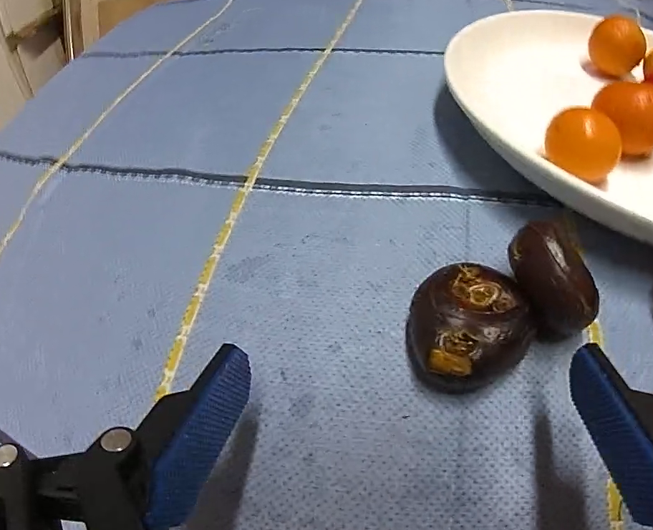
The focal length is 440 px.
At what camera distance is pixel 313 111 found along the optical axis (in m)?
0.259

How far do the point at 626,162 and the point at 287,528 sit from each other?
0.228 m

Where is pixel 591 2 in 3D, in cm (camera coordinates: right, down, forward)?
(29.5, -30.6, 37.5)

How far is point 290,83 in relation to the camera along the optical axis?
289mm

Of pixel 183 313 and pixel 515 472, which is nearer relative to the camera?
pixel 515 472

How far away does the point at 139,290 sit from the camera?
0.186 metres

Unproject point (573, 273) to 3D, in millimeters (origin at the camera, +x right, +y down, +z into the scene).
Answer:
(76, 4, 122)

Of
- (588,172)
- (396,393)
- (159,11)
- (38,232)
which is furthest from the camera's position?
(159,11)

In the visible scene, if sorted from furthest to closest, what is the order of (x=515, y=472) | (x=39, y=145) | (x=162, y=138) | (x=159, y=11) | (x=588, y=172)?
1. (x=159, y=11)
2. (x=39, y=145)
3. (x=162, y=138)
4. (x=588, y=172)
5. (x=515, y=472)

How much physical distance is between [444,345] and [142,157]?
214mm

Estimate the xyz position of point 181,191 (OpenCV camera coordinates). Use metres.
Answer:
(-0.078, -0.038, 0.225)

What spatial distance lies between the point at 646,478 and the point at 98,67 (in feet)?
1.597

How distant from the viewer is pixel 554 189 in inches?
6.31

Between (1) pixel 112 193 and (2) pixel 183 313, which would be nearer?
(2) pixel 183 313

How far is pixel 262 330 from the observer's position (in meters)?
0.165

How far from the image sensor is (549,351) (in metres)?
0.141

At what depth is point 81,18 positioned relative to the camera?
1012 mm

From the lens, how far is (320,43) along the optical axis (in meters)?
0.331

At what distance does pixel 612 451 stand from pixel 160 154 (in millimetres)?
263

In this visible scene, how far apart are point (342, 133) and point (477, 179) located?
3.21 inches

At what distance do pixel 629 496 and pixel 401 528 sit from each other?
6.9 cm

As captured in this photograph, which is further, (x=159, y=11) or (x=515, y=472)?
(x=159, y=11)

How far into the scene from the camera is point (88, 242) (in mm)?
210
